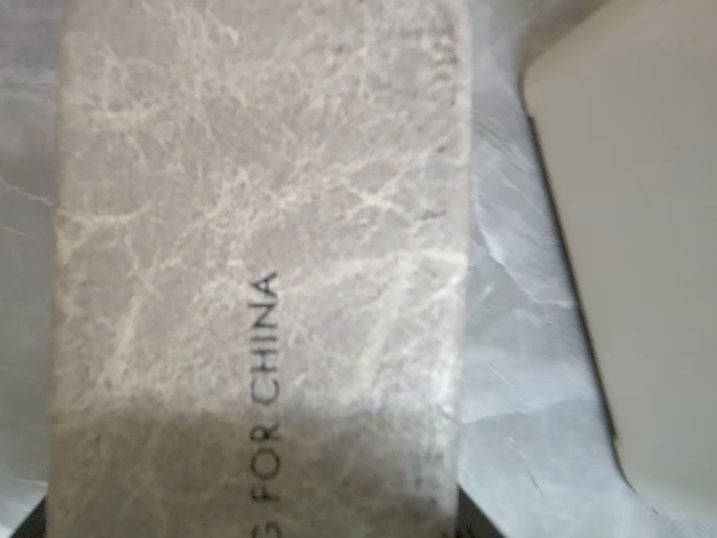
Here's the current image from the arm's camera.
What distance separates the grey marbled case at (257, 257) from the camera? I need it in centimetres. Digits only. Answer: 6.4
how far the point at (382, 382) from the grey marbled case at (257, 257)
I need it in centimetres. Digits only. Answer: 2.5
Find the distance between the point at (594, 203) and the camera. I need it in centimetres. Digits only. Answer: 29.3
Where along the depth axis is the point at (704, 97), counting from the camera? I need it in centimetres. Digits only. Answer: 24.1
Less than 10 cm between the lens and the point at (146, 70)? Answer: Yep.
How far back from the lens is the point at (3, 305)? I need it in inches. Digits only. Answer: 5.9
